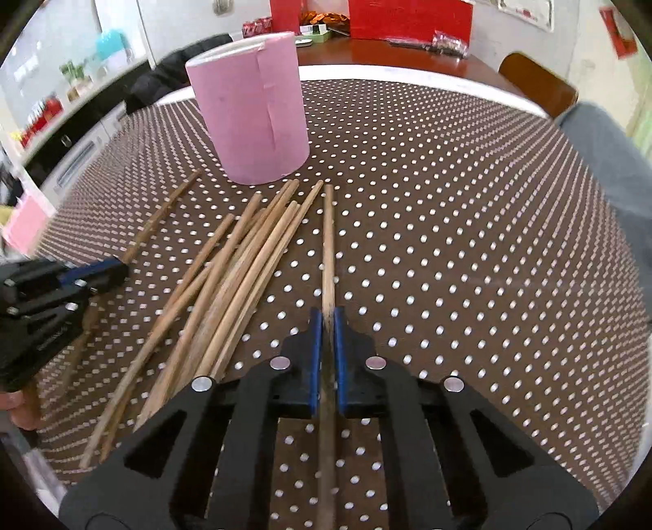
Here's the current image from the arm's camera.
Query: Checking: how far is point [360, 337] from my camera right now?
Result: 3.7 inches.
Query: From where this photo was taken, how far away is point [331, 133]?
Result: 9.0 inches.
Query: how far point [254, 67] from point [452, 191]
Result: 6.5 inches.
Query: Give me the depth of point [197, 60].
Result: 4.8 inches.
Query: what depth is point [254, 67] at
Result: 4.6 inches.
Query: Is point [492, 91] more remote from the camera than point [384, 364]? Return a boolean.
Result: True
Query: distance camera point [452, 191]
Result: 7.0 inches.
